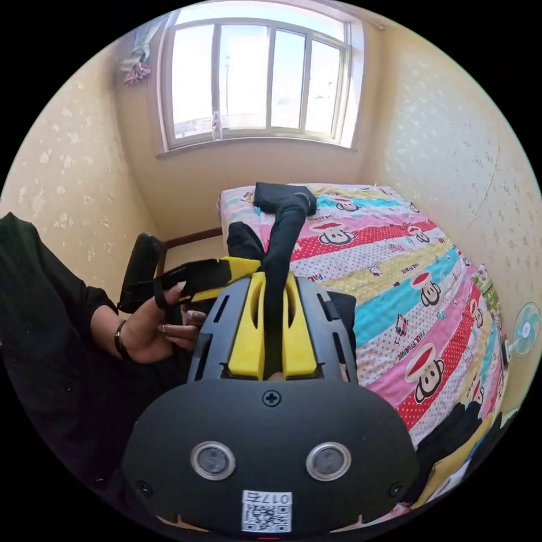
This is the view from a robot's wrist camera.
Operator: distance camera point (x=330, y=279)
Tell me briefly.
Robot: About 26.1 inches from the camera.
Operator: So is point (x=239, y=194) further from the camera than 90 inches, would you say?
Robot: No.
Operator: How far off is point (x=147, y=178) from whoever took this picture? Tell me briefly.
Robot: Maybe 43.6 inches.
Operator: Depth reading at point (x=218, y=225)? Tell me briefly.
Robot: 73.8 inches from the camera.
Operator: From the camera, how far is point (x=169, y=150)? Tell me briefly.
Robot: Roughly 40.6 inches.
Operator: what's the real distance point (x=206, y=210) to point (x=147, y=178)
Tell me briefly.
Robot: 30.7 inches or so.
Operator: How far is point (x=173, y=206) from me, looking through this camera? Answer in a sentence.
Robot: The camera is 58.3 inches from point (x=173, y=206).
